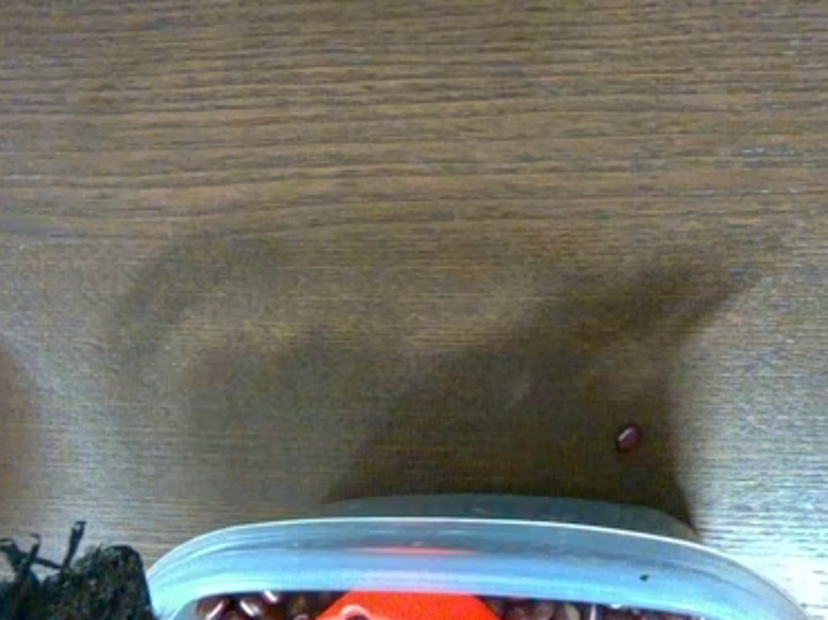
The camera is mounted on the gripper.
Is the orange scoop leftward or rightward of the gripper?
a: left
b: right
a

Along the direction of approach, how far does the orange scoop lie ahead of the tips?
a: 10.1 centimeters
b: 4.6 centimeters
b

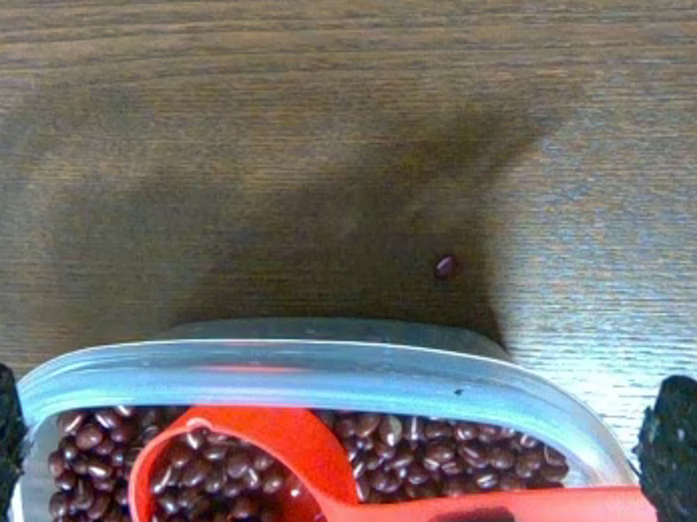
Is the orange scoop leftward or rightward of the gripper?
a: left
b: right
a

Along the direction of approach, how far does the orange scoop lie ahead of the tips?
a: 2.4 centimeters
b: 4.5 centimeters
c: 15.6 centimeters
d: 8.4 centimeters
b

